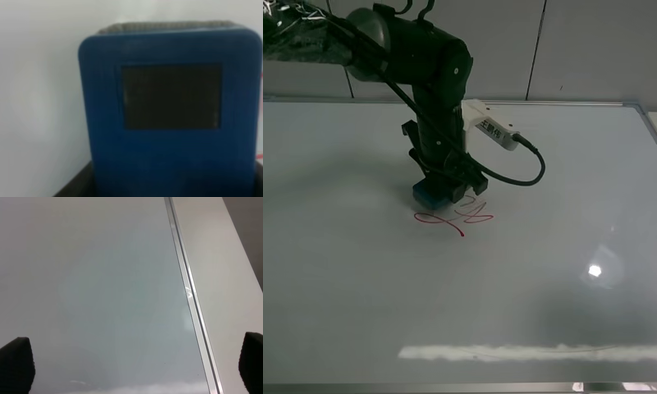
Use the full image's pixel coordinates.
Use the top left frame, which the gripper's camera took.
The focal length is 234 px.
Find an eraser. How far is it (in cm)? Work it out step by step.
Position in the image: (170, 119)
Endpoints: (87, 124), (256, 124)
Apparent span = 256 - 87 = 169 px
Real span ~ 5.6 cm
Distance from the camera = focal length * real span / apparent span = 234 * 5.6 / 169 = 7.8 cm
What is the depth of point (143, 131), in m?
0.079
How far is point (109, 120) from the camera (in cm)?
7.9
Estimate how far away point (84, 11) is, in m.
0.130
